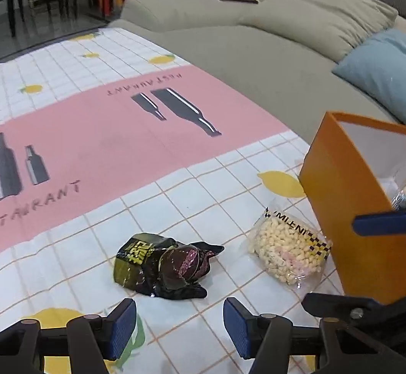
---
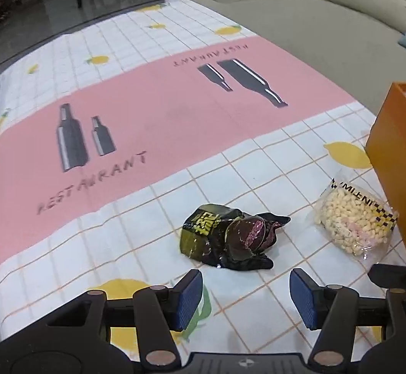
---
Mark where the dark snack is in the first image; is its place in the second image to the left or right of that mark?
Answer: Right
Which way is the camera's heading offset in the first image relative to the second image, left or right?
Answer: Right
